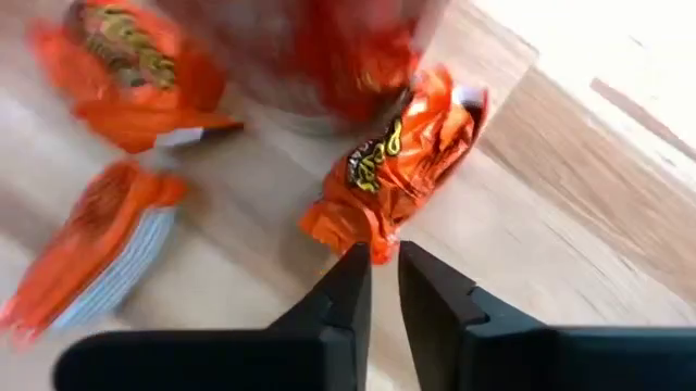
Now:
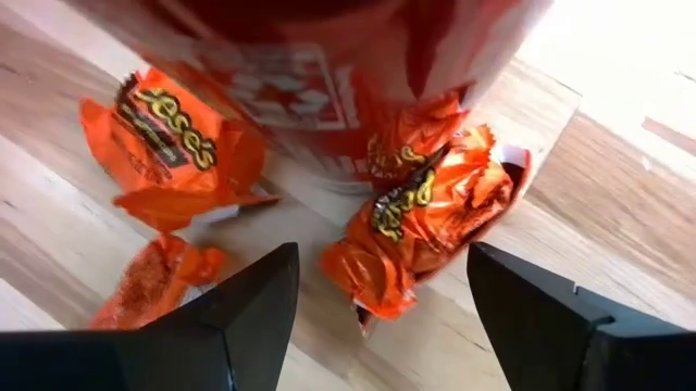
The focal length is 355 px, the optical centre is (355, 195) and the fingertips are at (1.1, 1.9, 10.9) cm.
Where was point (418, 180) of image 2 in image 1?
[386, 131]
